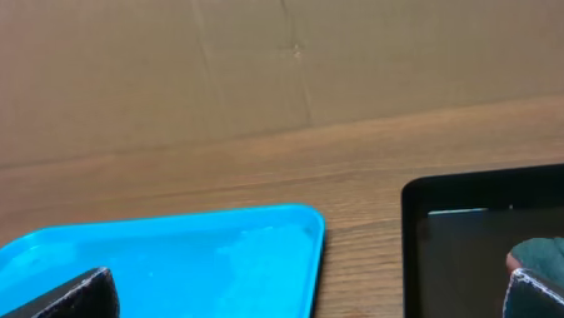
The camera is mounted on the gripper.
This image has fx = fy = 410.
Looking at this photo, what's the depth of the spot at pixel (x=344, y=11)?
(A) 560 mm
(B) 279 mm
A
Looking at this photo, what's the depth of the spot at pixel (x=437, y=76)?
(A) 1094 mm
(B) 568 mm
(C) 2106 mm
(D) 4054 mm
B
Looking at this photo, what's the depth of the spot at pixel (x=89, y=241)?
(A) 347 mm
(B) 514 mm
B
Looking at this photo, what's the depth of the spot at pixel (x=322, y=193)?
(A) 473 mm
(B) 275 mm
A
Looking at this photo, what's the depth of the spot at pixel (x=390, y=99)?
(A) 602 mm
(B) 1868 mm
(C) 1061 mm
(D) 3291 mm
A
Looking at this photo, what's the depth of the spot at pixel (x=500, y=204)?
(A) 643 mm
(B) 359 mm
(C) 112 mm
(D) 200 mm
B
